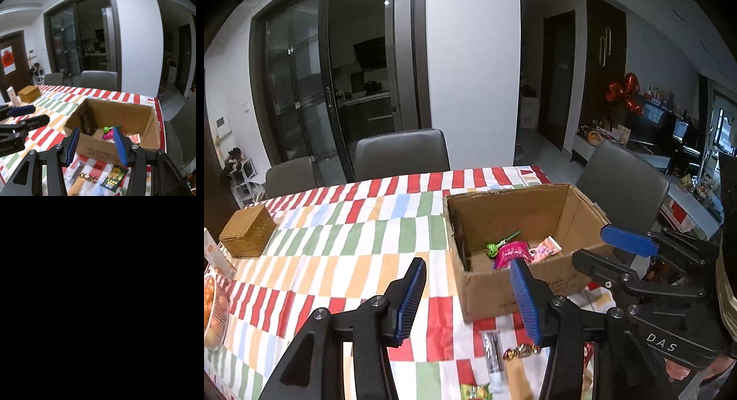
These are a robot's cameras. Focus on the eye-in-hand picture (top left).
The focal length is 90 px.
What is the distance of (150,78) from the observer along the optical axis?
1.173 meters

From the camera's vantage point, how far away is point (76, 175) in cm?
20.9

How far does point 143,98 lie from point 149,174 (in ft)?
1.547

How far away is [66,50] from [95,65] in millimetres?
2004

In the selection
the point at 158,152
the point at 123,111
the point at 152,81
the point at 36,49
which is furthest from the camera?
the point at 36,49

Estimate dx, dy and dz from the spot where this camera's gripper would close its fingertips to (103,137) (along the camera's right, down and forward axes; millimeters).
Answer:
(22, 101, 196)

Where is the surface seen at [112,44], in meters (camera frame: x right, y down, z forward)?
(0.224, -0.853, 1.289)

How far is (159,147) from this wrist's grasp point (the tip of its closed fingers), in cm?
13.6

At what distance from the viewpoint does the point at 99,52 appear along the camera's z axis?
3447 mm

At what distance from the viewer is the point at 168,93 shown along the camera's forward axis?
1972 mm

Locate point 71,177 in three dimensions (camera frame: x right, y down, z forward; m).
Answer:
(-0.079, 0.237, 0.197)

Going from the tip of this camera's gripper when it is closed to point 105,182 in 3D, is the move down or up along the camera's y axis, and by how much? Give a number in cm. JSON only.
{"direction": "down", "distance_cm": 19.5}

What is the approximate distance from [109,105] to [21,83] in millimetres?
2347

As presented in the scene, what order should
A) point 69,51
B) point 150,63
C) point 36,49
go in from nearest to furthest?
point 150,63 → point 69,51 → point 36,49

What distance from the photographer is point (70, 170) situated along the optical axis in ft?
0.752

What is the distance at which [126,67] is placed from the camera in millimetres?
1252

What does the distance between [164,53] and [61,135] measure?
404.8 cm

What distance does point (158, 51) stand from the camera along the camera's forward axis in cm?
92.8

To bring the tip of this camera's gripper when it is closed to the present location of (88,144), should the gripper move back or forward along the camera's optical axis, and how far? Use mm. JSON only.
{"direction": "forward", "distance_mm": 76}

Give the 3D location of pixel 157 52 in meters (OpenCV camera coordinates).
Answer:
(0.789, -0.611, 0.944)

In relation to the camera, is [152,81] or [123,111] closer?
[123,111]

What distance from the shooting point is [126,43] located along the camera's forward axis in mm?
1065

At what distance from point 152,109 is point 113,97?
14.28 inches

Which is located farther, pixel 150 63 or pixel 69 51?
pixel 69 51

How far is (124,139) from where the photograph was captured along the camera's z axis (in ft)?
0.288

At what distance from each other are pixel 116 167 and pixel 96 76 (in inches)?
28.10

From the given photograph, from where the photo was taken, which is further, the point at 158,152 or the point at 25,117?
the point at 25,117
